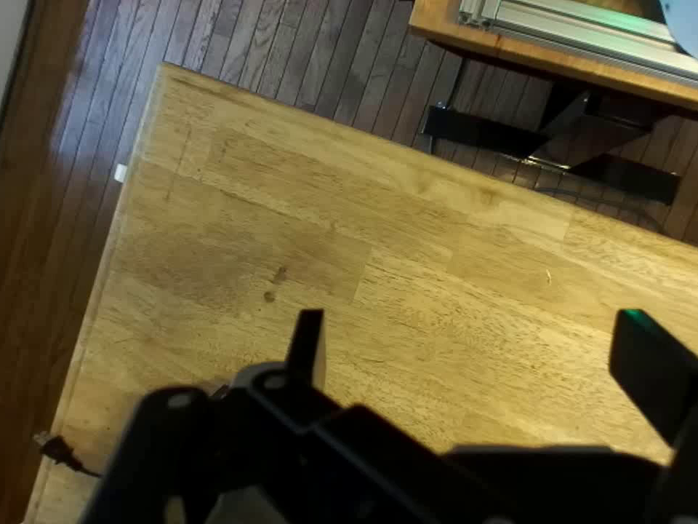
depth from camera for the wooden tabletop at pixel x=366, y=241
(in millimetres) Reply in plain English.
From where the picture was taken, the wooden tabletop at pixel x=366, y=241 is about 563 millimetres away.
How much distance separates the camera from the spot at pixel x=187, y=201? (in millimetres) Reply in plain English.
The camera sees the spot at pixel x=187, y=201 at a depth of 595 millimetres.
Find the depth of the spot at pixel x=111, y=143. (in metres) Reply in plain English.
From the viewpoint of this photo, the spot at pixel x=111, y=143 is 1.667 metres away.
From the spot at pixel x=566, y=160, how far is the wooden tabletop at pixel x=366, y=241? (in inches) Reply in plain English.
Measured in 3D, the distance from the spot at pixel x=566, y=160 to the wooden tabletop at pixel x=366, y=241 is 34.5 inches.
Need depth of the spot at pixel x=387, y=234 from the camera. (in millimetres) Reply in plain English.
In camera coordinates, the spot at pixel x=387, y=234 has a depth of 559 millimetres.
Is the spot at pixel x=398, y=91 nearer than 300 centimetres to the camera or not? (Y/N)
Y.
